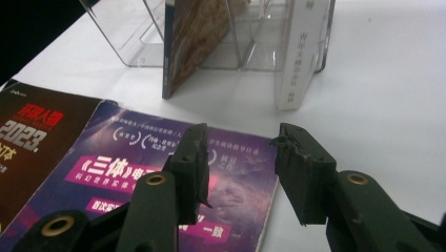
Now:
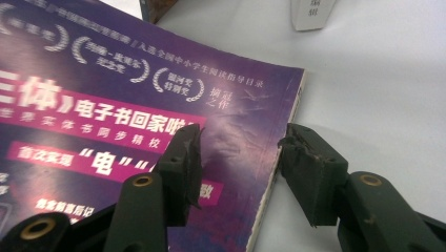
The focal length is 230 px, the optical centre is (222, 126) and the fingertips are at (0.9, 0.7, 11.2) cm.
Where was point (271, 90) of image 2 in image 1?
[264, 157]
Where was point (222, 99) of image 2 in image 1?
[229, 163]
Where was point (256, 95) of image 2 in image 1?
[253, 160]
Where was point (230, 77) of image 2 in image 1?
[235, 147]
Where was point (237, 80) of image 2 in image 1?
[239, 149]
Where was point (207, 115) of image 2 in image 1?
[218, 175]
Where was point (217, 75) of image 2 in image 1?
[225, 146]
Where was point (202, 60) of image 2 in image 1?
[216, 137]
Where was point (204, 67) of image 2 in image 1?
[217, 142]
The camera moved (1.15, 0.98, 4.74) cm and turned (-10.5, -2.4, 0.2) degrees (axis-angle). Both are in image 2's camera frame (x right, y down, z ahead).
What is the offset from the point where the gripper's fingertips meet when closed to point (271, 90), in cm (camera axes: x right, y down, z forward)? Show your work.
In image 1: (264, 157)
Lens distortion: small
Without the rotation = (264, 157) rotated by (10.5, 2.4, -0.2) degrees = (274, 115)
Disparity in y = 115 - 90 = 25 px
Pixels from centre = 115 - 126 = -11 px
Depth = (focal length · move down - pixels from centre · move ahead) / disparity = (230 · 0.98 - (-11) · 4.74) / 25 = (225.4 - (-52.14)) / 25 = 277.54 / 25 = 11.1 cm
Right of the camera = (x - centre x) · depth / focal length = (271 - 222) · 11.1 / 230 = 2.4 cm
Down from the camera = (y - centre y) · depth / focal length = (90 - 126) · 11.1 / 230 = -1.7 cm
Offset = (right, down, depth) - fingertips = (2.4, -1.7, 11.1) - (0.9, 0.7, 11.2) = (1.5, -2.4, -0.1) cm
Between the fingers? no
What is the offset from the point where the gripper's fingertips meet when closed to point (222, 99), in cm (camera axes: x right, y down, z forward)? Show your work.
In image 1: (229, 163)
Lens distortion: small
Without the rotation = (229, 163) rotated by (10.5, 2.4, -0.2) degrees = (239, 121)
Disparity in y = 121 - 99 = 22 px
Pixels from centre = 121 - 126 = -5 px
Depth = (focal length · move down - pixels from centre · move ahead) / disparity = (230 · 0.98 - (-5) · 4.74) / 22 = (225.4 - (-23.7)) / 22 = 249.1 / 22 = 11.3 cm
Right of the camera = (x - centre x) · depth / focal length = (222 - 222) · 11.3 / 230 = 0.0 cm
Down from the camera = (y - centre y) · depth / focal length = (99 - 126) · 11.3 / 230 = -1.3 cm
Offset = (right, down, depth) - fingertips = (0.0, -1.3, 11.3) - (0.9, 0.7, 11.2) = (-0.9, -2.0, 0.1) cm
Between the fingers? no
